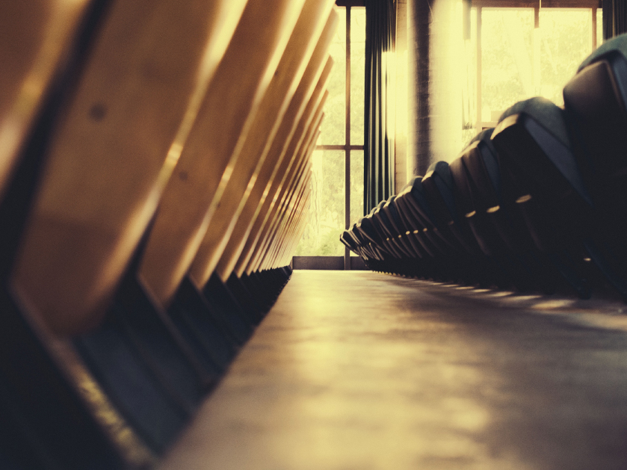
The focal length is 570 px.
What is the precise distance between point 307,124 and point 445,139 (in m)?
5.13

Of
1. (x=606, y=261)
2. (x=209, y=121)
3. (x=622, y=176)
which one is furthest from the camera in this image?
(x=606, y=261)

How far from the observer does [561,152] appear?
1.69 metres

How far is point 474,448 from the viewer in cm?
52

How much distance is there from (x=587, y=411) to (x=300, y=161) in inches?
95.0

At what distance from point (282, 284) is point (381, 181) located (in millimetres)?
6525

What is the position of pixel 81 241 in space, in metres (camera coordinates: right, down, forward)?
(-0.20, 0.01, 0.50)

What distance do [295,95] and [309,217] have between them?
8915 millimetres

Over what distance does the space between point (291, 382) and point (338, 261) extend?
986 cm

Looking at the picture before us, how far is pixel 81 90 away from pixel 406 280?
4391 mm

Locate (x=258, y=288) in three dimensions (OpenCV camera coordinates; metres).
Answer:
(-0.21, 0.21, 2.18)

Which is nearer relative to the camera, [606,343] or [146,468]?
[146,468]

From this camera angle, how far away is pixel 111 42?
480 mm

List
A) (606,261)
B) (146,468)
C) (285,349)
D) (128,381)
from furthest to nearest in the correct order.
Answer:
1. (606,261)
2. (285,349)
3. (128,381)
4. (146,468)

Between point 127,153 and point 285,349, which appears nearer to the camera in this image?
point 127,153

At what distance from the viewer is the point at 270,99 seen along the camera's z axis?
120cm

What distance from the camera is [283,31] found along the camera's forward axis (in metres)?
0.83

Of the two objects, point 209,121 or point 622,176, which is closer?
point 209,121

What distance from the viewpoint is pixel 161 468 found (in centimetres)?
46

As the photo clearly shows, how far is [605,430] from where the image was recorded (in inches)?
22.5

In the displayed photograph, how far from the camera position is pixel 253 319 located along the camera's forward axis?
1504 millimetres

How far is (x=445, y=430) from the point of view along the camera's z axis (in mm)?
576

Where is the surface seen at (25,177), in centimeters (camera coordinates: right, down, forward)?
(-22, -4, 43)
